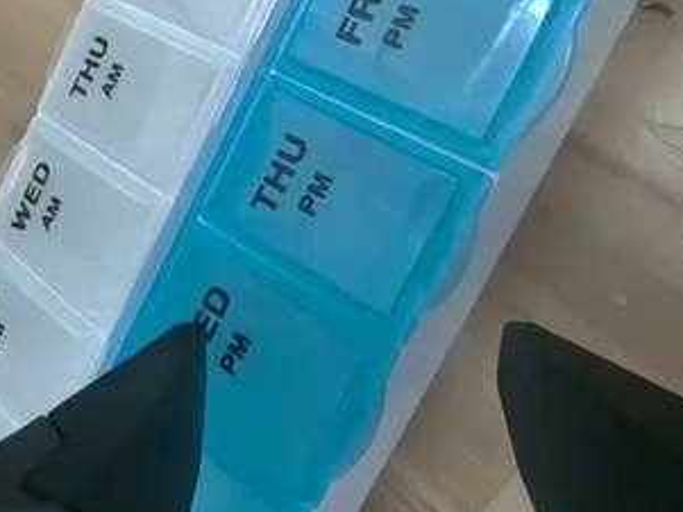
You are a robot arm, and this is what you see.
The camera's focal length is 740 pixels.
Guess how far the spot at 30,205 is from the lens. 13.4 centimetres
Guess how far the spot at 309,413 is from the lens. 10.8 centimetres
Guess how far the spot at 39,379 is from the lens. 13.0 centimetres
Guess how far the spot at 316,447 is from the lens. 10.8 centimetres
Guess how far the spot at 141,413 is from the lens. 7.4 centimetres
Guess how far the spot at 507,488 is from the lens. 12.6 centimetres
